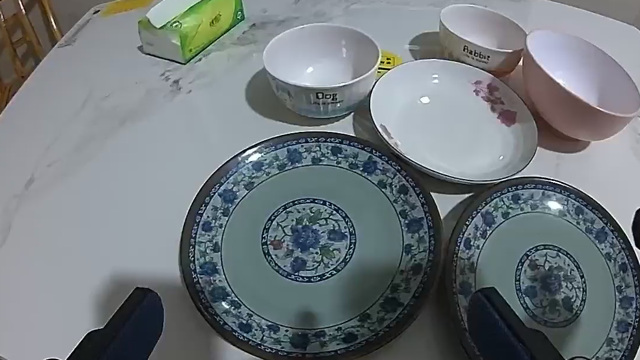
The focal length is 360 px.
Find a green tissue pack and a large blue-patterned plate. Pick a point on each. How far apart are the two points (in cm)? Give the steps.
Green tissue pack: pixel (181, 25), depth ≈ 41.8 cm
Large blue-patterned plate: pixel (312, 241), depth ≈ 27.9 cm
Gap in the image plane ≈ 30.5 cm
Depth gap = 41.8 - 27.9 = 13.9 cm
Distance = sqrt(gap in the image plane^2 + depth gap^2) = sqrt(30.5^2 + 13.9^2) = 33.5 cm
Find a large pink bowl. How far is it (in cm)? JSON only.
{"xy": [587, 89], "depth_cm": 35.0}
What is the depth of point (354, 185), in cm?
30.6
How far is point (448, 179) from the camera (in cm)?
28.3
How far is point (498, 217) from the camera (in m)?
0.275
